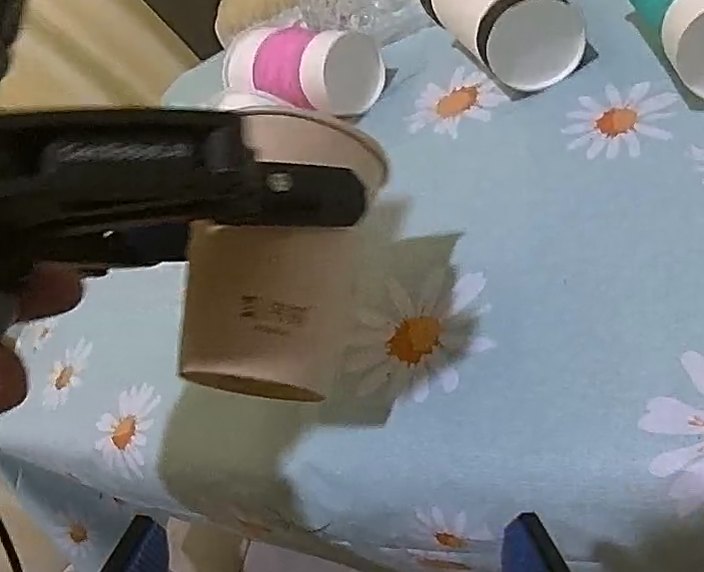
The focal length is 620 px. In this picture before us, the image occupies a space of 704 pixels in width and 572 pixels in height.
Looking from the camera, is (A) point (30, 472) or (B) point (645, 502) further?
(A) point (30, 472)

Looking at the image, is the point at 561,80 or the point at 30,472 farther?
the point at 30,472

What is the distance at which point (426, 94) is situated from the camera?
0.353 meters

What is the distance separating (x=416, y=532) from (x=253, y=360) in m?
0.097

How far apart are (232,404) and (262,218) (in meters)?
0.140

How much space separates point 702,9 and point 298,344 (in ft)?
0.622

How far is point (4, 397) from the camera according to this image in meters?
0.135

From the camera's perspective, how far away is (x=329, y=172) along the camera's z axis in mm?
179

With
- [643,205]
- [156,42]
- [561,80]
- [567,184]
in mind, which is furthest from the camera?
[156,42]

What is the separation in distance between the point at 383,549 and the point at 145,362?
189mm

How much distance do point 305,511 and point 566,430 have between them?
12.1 centimetres

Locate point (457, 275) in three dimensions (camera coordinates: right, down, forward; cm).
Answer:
(4.3, -0.5, 24.9)

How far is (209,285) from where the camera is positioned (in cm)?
18.1

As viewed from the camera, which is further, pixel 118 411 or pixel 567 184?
pixel 118 411

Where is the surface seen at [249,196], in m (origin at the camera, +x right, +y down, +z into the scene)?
(-0.026, -0.023, 0.153)

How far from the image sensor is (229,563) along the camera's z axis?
0.766m

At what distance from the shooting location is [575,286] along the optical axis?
0.691 feet

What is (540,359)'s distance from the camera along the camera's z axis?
20.1 centimetres

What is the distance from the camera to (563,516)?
17.3 cm

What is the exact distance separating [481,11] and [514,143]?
67 millimetres

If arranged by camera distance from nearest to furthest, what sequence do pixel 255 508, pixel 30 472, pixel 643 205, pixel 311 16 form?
pixel 643 205
pixel 255 508
pixel 311 16
pixel 30 472

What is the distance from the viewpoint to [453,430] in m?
0.204

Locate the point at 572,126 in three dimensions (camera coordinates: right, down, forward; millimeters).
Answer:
(100, -75, 263)
